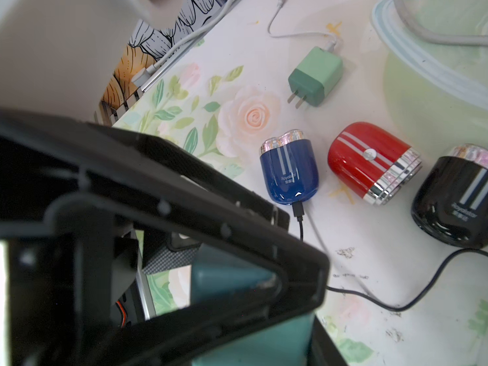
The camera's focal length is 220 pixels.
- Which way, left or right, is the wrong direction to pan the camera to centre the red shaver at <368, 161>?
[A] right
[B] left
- B
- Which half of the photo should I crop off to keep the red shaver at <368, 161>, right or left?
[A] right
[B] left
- B
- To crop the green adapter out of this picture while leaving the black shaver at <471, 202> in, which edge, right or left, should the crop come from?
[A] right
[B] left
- B
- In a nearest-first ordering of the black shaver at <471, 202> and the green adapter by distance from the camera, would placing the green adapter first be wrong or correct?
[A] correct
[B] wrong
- B
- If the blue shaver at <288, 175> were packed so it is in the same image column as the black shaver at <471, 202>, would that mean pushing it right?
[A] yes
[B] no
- A
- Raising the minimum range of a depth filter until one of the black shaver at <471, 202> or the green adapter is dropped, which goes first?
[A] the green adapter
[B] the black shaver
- B
